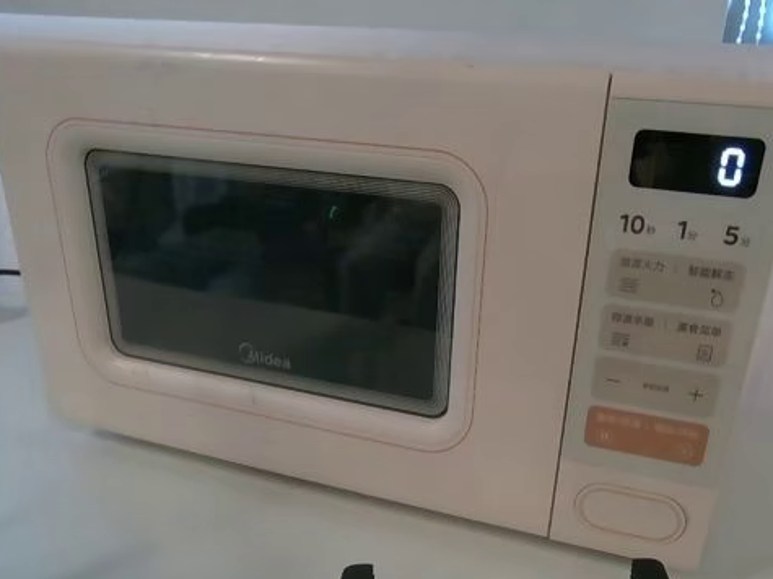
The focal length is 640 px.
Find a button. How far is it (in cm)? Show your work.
Pixel: (632, 511)
Edges: (577, 501), (685, 524)
Apparent size = sqrt((685 - 577)**2 + (524 - 501)**2) = 110 px
Physical size ~ 5.5 cm
Distance = focal length * physical size / apparent size = 640 * 5.5 / 110 = 32.0 cm
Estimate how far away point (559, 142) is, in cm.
27.9
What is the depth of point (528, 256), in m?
0.30
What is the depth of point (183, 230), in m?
0.35
